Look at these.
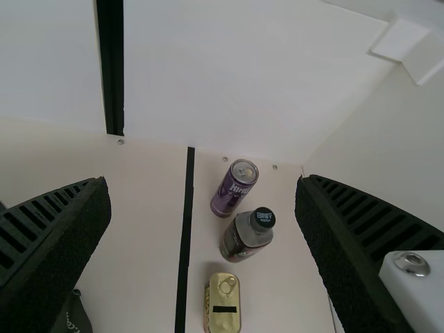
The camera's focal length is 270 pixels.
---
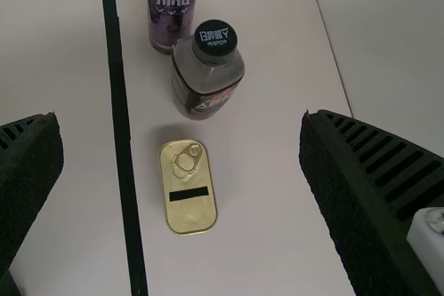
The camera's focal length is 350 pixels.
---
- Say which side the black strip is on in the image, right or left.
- left
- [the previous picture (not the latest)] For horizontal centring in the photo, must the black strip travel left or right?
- right
